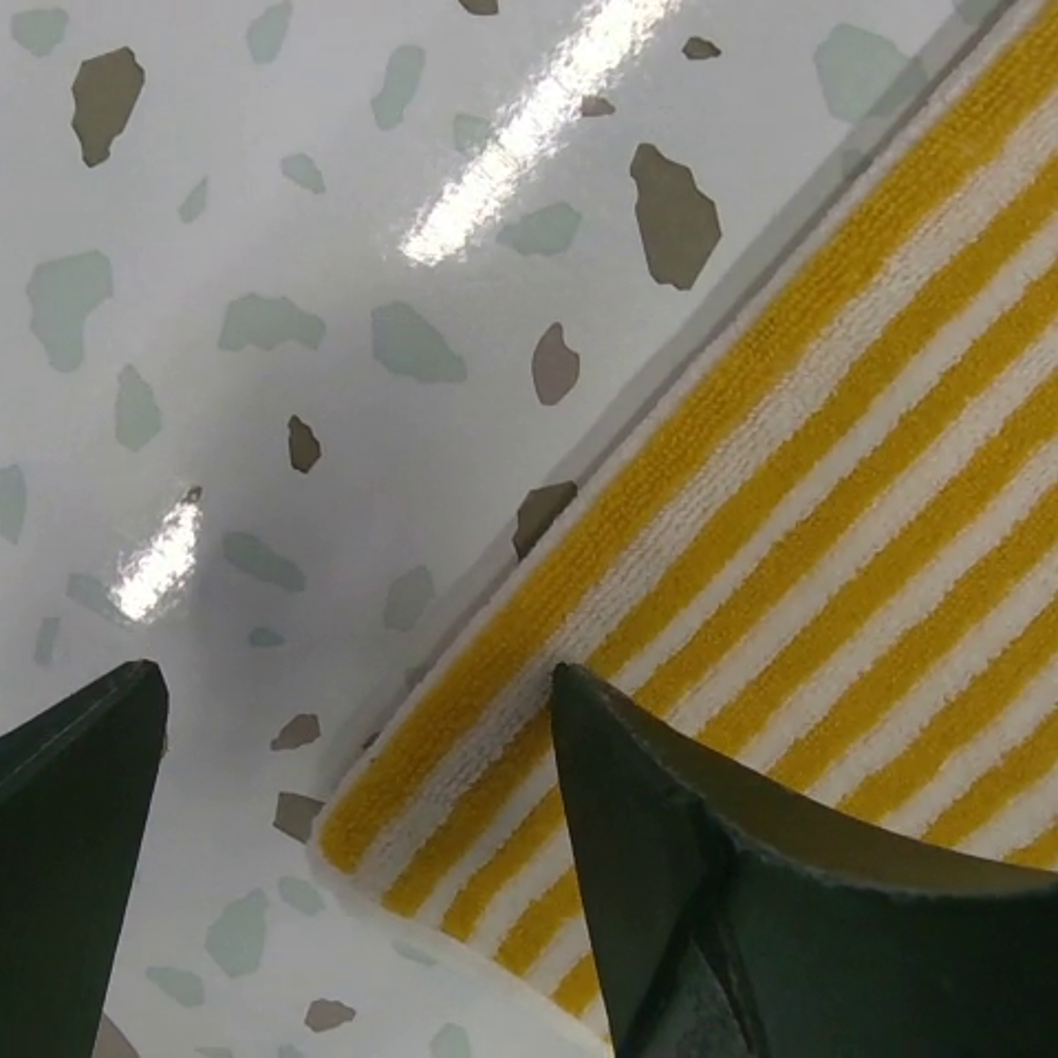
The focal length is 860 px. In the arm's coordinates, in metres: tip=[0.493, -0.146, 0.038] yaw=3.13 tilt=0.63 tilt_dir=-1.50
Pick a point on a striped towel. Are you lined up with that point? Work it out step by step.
Striped towel: at (825, 560)
Where the gripper would land, going straight down: (365, 638)
Error right in the image ≈ 0.088 m
Error up in the image ≈ 0.017 m
Image right, in the arm's axes = (cos(yaw), sin(yaw)) = (cos(3.13), sin(3.13)) = (-1.000, 0.012)
Image up, in the arm's axes = (-sin(yaw), cos(yaw)) = (-0.012, -1.000)
Move = error right · image right + error up · image up = 0.088 · (-1.000, 0.012) + 0.017 · (-0.012, -1.000) = (-0.088, -0.016) m
Goal = tip + move = (0.493, -0.146) + (-0.088, -0.016) = (0.405, -0.162) m
Length of the move = √((-0.088)² + (-0.016)²) = 0.089 m
Lined up (within 0.02 m)? 0.089 ≥ 0.02, so no
